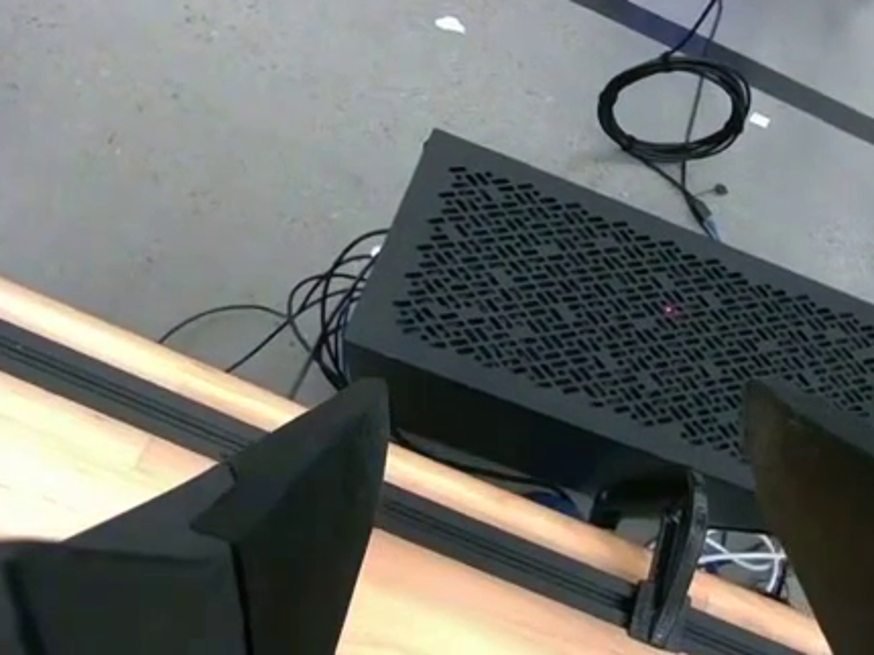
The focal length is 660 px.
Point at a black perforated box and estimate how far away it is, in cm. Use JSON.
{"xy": [568, 330], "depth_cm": 65.2}
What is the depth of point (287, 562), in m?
0.069
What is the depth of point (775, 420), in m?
0.094
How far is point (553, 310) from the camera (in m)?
0.655
